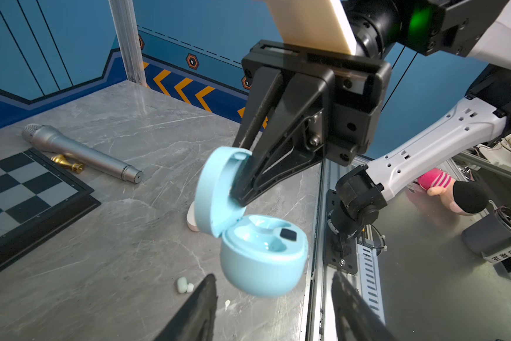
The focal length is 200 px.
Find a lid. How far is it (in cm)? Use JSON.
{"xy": [214, 176], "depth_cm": 8.3}
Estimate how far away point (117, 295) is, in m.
0.283
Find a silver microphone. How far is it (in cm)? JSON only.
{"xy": [47, 139], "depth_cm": 38.6}
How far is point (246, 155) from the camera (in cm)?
11.4
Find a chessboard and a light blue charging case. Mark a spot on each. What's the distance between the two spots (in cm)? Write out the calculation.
Chessboard: pixel (45, 198), depth ~ 31.1 cm
Light blue charging case: pixel (251, 263), depth ~ 7.5 cm
Gap in the image plane ~ 35.2 cm
Depth gap = 31.1 - 7.5 = 23.6 cm
Straight-line distance = sqrt(gap in the image plane**2 + depth gap**2) = sqrt(35.2**2 + 23.6**2) = 42.4 cm
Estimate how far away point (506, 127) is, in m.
0.288
